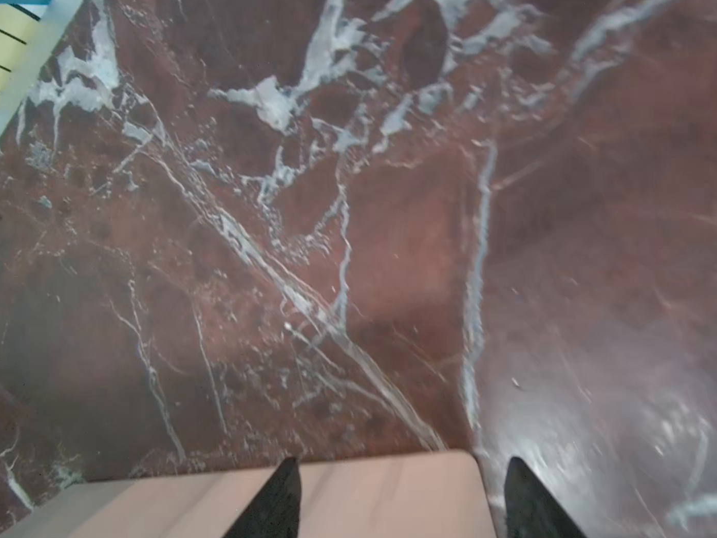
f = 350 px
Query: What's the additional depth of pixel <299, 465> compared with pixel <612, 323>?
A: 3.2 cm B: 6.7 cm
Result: B
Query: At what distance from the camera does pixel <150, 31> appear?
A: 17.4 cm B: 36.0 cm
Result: A
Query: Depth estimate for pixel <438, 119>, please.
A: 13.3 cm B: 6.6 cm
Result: A
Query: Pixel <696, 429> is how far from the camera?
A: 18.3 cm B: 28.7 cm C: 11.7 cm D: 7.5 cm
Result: C
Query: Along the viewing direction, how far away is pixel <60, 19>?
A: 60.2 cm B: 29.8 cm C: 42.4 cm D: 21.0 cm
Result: D
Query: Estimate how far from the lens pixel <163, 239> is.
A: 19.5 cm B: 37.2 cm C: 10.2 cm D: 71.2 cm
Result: A
